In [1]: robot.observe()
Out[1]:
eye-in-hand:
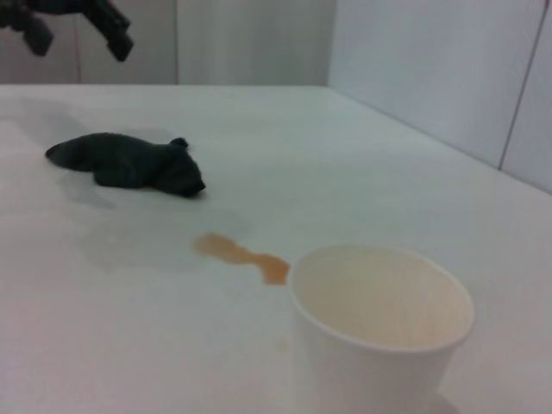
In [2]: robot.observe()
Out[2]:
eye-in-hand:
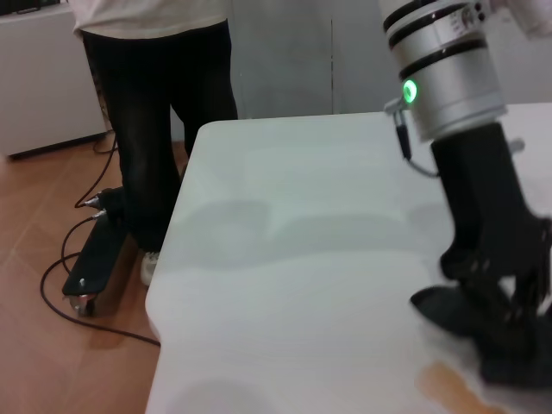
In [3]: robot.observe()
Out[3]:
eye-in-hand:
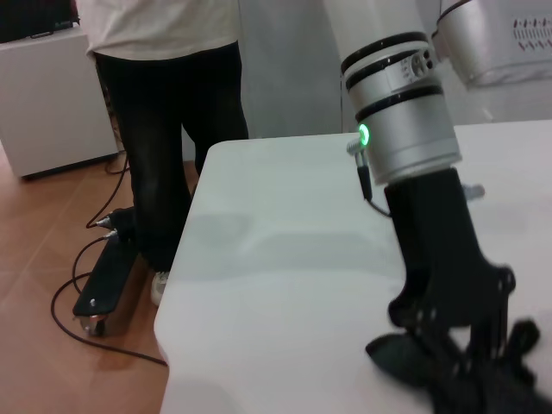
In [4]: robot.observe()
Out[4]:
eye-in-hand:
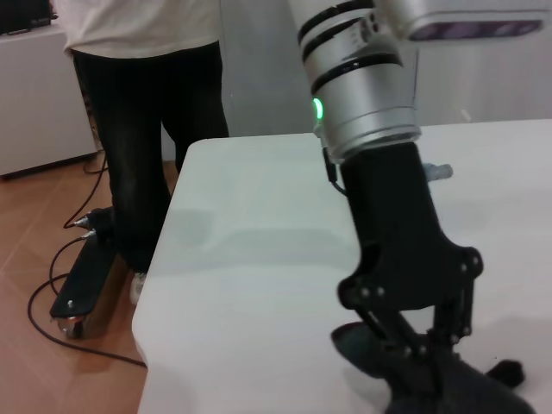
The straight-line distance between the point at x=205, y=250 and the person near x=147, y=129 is 83.1 centimeters.
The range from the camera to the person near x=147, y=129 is 127.4 centimeters.
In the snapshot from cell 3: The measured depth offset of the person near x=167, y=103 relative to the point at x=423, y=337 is 91.8 centimeters.
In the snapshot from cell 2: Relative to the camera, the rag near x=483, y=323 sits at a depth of 34.2 centimeters.
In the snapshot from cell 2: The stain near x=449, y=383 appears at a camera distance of 36.6 centimeters.
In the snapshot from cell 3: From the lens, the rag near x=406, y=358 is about 35.9 centimeters away.
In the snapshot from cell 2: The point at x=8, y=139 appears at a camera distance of 210.2 centimeters.
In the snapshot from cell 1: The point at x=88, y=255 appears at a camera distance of 35.2 centimeters.
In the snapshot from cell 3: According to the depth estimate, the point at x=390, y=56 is 33.9 centimeters from the camera.
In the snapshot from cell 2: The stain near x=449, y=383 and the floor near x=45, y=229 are 167.2 centimeters apart.
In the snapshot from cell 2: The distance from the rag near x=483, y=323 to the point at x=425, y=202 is 22.9 centimeters.
